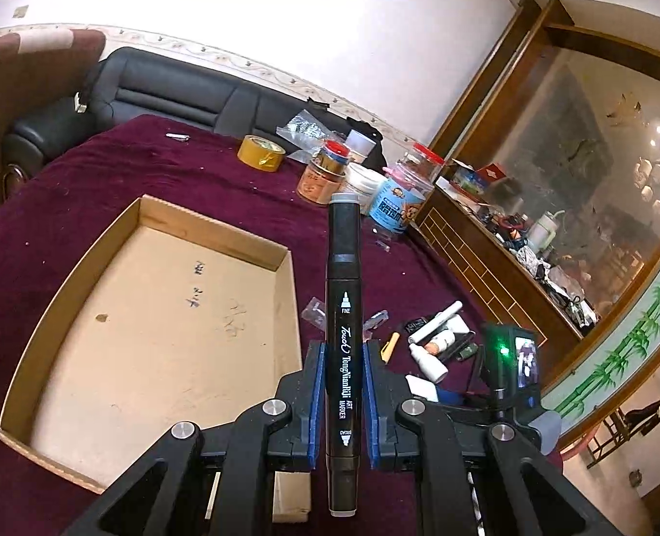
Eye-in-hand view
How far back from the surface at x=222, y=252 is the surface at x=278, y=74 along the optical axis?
Approximately 1100 mm.
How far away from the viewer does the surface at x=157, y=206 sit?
Approximately 290 mm.
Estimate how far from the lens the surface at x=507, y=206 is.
Approximately 1333 mm.
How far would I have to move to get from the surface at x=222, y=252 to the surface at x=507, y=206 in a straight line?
Approximately 1480 mm.
